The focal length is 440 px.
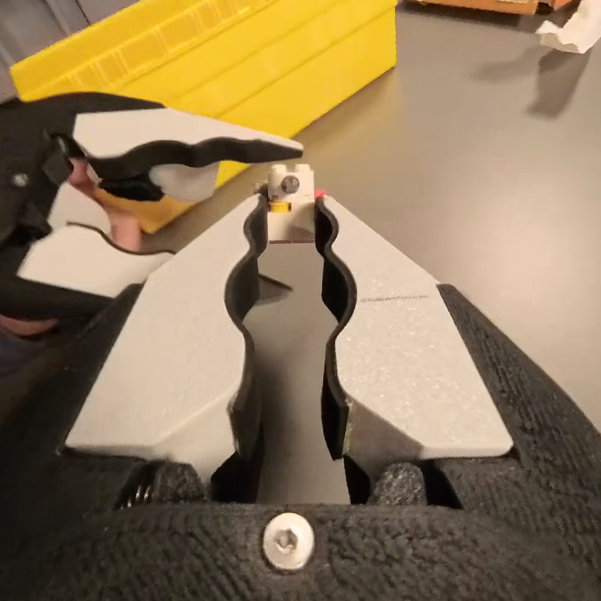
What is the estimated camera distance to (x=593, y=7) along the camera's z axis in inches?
12.25

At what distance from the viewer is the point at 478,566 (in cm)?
5.3

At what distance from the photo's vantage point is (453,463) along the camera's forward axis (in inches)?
2.63

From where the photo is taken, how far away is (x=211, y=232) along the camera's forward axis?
0.365 ft

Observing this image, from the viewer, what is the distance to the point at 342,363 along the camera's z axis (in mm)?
80

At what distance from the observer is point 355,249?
10.6 cm

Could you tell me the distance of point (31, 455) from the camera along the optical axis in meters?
0.07

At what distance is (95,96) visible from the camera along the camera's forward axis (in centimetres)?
18.6

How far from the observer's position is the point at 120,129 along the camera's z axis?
0.18 meters

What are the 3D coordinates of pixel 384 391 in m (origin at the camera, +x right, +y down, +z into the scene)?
(0.014, 0.014, 0.075)
